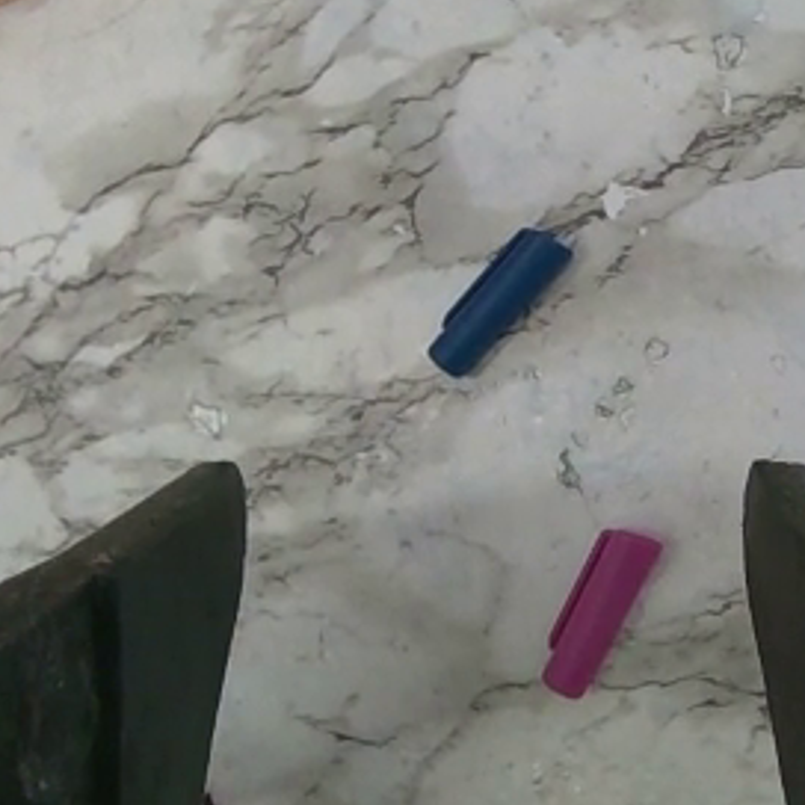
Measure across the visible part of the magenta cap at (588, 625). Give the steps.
Real size ≈ 4.1 cm
Edge pixels: (556, 691), (635, 532)
Size in the image = √((635 - 556)² + (691 - 532)²) = 178 px
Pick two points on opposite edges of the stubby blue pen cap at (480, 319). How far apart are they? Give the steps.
Real size ≈ 4.1 cm
Edge pixels: (439, 366), (552, 237)
Size in the image = √((552 - 439)² + (366 - 237)²) = 171 px
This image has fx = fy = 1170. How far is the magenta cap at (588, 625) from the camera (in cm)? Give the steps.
Depth = focal length · real size / size in the image = 1170 · 4.1 / 178 = 26.9 cm
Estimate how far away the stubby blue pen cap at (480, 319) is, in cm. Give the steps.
Depth = focal length · real size / size in the image = 1170 · 4.1 / 171 = 28.1 cm
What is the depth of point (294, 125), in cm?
30.4
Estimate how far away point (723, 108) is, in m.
0.27
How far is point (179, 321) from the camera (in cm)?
31.1
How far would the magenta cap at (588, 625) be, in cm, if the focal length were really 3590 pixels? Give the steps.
Depth = focal length · real size / size in the image = 3590 · 4.1 / 178 = 82.7 cm
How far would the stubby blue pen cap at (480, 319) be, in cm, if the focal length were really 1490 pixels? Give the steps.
Depth = focal length · real size / size in the image = 1490 · 4.1 / 171 = 35.7 cm
